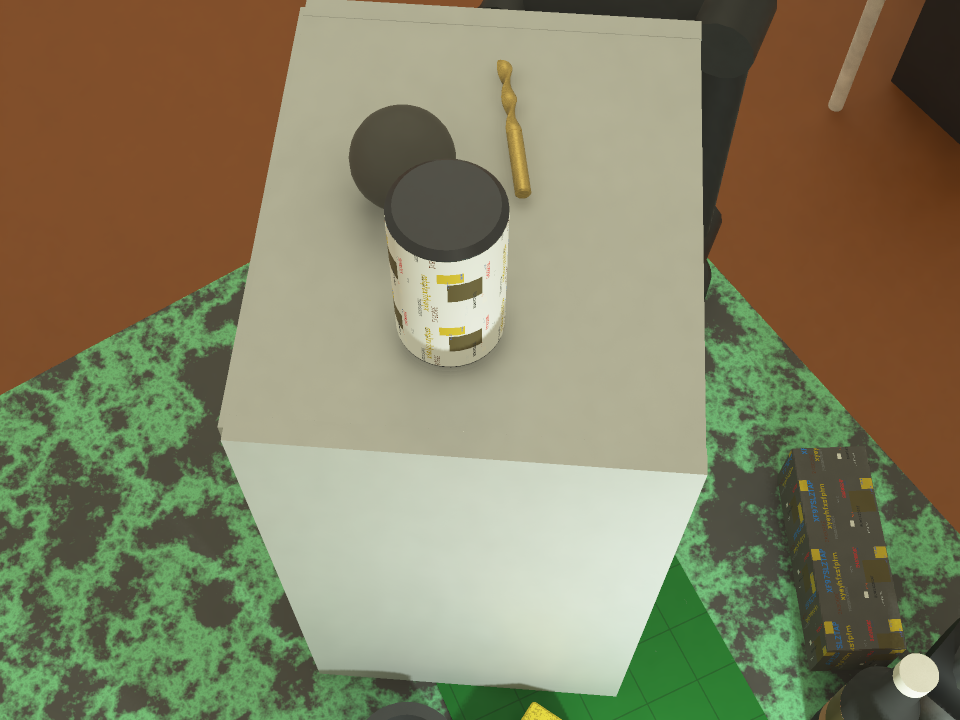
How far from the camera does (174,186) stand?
2.269 m

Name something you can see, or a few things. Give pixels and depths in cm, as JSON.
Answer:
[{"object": "can", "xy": [448, 260], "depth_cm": 63.3}]

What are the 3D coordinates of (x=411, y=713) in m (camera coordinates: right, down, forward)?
(-0.061, 0.316, 1.106)

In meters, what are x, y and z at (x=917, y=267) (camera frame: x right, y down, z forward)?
(0.775, -0.164, 2.189)

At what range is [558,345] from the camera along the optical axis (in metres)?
0.745

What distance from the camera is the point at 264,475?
0.755 m

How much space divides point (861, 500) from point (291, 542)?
1.945 ft

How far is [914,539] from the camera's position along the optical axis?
4.062ft

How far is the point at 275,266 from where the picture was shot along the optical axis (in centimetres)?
77.2

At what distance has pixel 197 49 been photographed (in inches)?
95.63

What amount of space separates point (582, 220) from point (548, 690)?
0.544 metres

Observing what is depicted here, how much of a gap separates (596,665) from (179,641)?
406 mm

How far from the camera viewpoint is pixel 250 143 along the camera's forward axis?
2317 millimetres

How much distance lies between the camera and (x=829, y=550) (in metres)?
1.158

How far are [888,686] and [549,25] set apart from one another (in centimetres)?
56.9

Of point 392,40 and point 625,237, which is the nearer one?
point 625,237

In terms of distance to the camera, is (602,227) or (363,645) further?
(363,645)

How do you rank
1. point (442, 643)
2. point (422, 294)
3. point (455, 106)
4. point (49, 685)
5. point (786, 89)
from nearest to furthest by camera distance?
point (422, 294) < point (455, 106) < point (442, 643) < point (49, 685) < point (786, 89)
